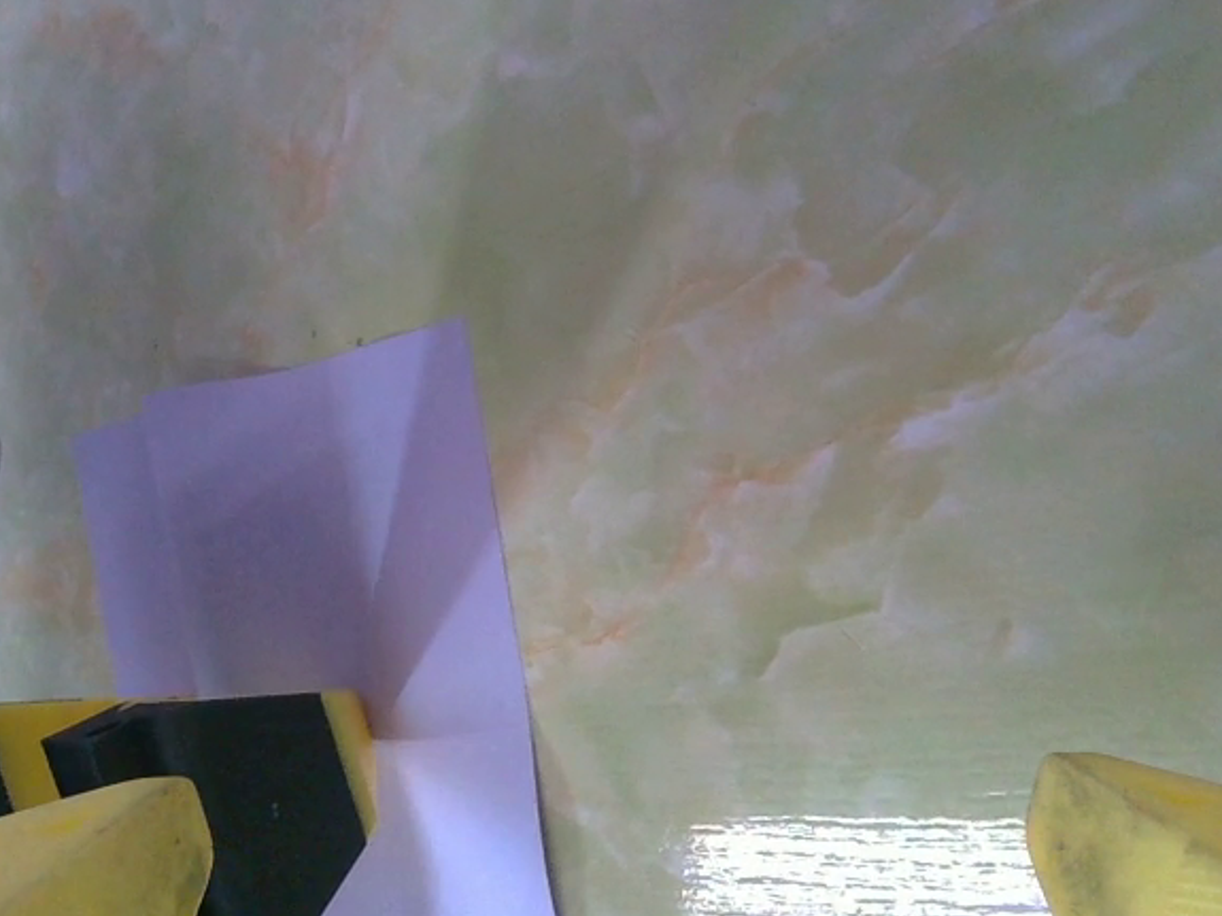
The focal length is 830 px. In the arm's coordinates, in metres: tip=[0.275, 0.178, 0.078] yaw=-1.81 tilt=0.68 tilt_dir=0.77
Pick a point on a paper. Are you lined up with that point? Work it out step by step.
Paper: at (292, 523)
Spot straight below the gripper: (823, 651)
Offset right in the image ~ -0.146 m
Offset up in the image ~ 0.016 m
Image right, in the arm's axes = (cos(yaw), sin(yaw)) = (cos(-1.81), sin(-1.81)) = (-0.237, -0.972)
Image up, in the arm's axes = (-sin(yaw), cos(yaw)) = (0.972, -0.237)
Move = offset right * image right + offset up * image up = -0.146 * (-0.237, -0.972) + 0.016 * (0.972, -0.237) = (0.050, 0.138) m
Goal = tip + move = (0.275, 0.178) + (0.050, 0.138) = (0.325, 0.316) m
Distance to move = sqrt(0.050**2 + 0.138**2) = 0.147 m
Lined up (within 0.02 m)? 0.147 >= 0.02, so no
